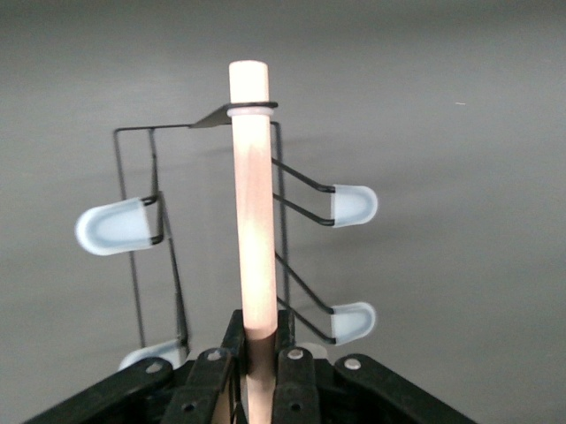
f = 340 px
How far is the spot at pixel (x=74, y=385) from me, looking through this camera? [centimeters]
Around 50.5 centimeters.
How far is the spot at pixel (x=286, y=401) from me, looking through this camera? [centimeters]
Around 8.8 centimeters.
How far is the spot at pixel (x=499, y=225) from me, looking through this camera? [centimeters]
Around 52.3 centimeters.
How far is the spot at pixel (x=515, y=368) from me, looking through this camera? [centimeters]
Around 58.4 centimeters.
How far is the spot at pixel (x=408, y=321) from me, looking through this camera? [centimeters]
Around 54.2 centimeters.
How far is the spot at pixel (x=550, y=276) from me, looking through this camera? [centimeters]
Around 55.2 centimeters.
